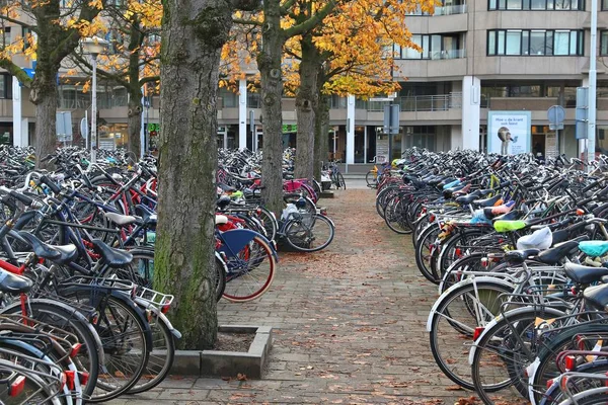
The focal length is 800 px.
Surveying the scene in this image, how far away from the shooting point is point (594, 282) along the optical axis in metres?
4.32

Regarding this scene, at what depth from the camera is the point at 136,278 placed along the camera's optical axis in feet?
20.6

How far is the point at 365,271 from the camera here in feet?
34.0

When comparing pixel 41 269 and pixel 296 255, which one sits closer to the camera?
pixel 41 269

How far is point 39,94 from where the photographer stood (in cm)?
1527

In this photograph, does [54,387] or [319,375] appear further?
[319,375]

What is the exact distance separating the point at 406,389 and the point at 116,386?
6.28 ft

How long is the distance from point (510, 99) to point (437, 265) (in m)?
46.1

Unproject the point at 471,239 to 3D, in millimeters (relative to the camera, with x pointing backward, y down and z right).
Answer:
(-7562, 350, 1588)

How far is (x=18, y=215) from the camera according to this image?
244 inches

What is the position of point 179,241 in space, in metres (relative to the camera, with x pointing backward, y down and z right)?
(-5.73, 0.28, -0.89)

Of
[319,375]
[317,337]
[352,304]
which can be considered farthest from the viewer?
[352,304]

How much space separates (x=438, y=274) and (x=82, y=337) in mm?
4643

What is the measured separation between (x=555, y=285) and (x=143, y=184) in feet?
21.8

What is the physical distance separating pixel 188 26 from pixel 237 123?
168 ft

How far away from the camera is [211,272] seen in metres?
5.86

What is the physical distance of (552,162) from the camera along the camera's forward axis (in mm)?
17094

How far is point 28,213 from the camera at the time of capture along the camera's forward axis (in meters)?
5.66

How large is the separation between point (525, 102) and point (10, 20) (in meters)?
40.4

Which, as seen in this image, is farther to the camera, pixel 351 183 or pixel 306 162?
pixel 351 183

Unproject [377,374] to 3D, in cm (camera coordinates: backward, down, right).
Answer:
(-573, 123, 53)

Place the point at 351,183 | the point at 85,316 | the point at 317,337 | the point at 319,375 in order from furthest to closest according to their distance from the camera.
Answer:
1. the point at 351,183
2. the point at 317,337
3. the point at 319,375
4. the point at 85,316

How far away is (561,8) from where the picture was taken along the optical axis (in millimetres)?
48438
